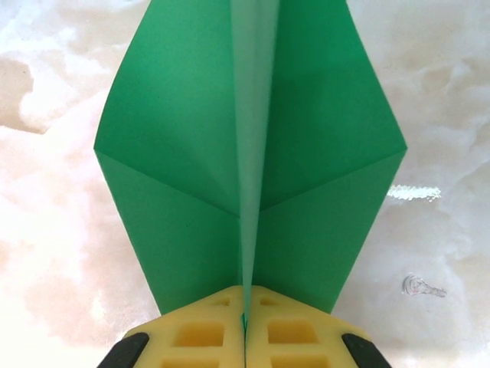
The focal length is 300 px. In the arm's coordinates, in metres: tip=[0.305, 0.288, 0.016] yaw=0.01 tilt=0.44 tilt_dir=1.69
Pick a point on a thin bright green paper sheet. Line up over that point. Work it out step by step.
Thin bright green paper sheet: at (250, 147)
Where the gripper would land: (248, 290)
Offset right in the image ~ 0.001 m
Offset up in the image ~ 0.046 m
Image right, in the arm's axes = (cos(yaw), sin(yaw)) = (cos(0.01), sin(0.01)) = (1.000, 0.010)
Image up, in the arm's axes = (-sin(yaw), cos(yaw)) = (-0.010, 1.000)
Move = offset right * image right + offset up * image up = 0.001 * (1.000, 0.010) + 0.046 * (-0.010, 1.000) = (0.001, 0.046) m
Goal = tip + move = (0.305, 0.288) + (0.001, 0.046) = (0.306, 0.334) m
Distance to move = sqrt(0.001**2 + 0.046**2) = 0.046 m
Lined up before the move (within 0.02 m)? 0.046 >= 0.02, so no
